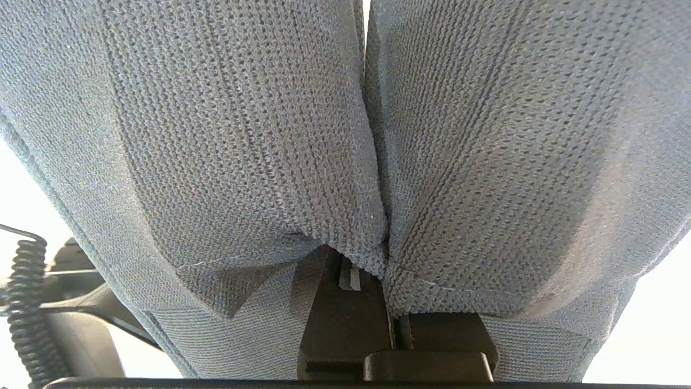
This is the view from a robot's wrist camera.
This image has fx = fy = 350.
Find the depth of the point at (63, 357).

0.294 m

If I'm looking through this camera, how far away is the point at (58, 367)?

0.289 m

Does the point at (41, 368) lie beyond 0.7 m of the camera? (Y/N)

N

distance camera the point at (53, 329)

0.288 m

